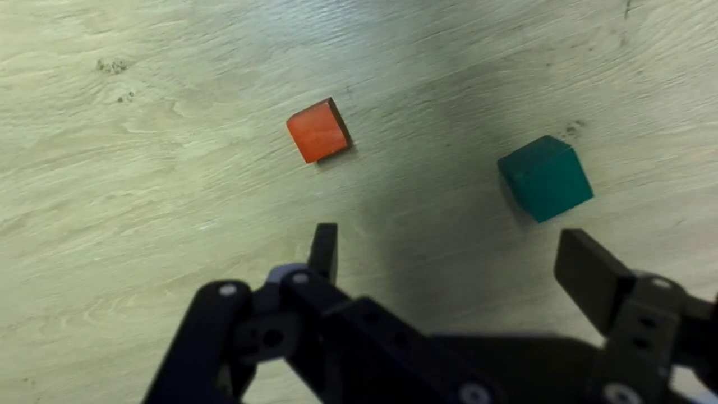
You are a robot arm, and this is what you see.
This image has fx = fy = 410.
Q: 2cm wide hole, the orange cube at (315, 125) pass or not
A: Nope.
